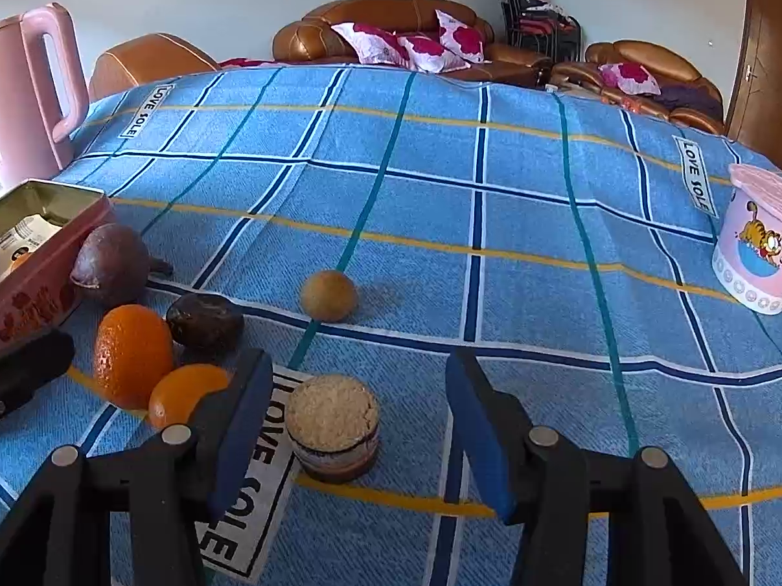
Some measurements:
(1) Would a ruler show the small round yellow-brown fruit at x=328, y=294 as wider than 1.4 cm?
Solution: Yep
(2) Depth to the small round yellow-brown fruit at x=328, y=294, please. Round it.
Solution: 19 cm
